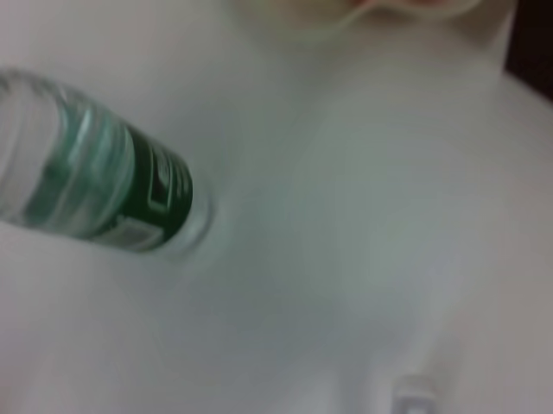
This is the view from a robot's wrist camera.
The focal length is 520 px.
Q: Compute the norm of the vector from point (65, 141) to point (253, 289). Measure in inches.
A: 5.1 in.
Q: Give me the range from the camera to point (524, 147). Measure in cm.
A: 25.4 cm.
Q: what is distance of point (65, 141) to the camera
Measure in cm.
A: 19.1 cm.
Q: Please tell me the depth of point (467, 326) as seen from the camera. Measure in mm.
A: 246 mm.
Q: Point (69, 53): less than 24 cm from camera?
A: No.
